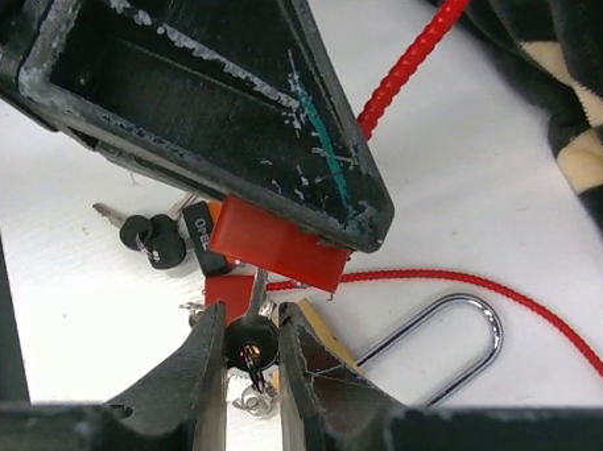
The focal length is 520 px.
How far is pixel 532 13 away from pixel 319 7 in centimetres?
15.3

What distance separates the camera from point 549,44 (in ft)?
0.92

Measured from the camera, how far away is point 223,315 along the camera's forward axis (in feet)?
0.42

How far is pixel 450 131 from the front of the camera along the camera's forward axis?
339 mm

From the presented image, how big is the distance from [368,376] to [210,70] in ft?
0.74

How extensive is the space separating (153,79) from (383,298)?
0.23 m

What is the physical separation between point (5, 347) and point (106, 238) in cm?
9.5

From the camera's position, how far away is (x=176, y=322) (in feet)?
1.02

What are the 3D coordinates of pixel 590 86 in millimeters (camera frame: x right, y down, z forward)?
(140, -68, 265)

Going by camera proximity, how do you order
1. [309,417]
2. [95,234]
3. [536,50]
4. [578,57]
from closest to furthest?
[309,417]
[578,57]
[536,50]
[95,234]

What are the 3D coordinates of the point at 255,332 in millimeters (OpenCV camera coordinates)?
(-12, 28, 133)

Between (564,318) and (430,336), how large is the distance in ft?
0.24

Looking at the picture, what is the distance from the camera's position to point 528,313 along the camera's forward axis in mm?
299

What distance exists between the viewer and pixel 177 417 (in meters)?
0.07

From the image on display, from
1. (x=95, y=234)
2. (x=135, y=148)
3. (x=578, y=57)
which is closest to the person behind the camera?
(x=135, y=148)

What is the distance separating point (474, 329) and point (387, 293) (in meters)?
0.05

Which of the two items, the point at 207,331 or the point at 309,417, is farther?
the point at 207,331

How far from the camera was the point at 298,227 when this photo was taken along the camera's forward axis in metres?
0.12

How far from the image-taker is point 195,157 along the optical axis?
107mm

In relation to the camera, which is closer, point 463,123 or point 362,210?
point 362,210

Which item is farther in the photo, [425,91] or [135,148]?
[425,91]

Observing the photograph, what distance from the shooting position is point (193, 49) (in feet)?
0.35

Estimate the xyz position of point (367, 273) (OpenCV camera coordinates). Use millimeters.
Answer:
(39, 29, 309)
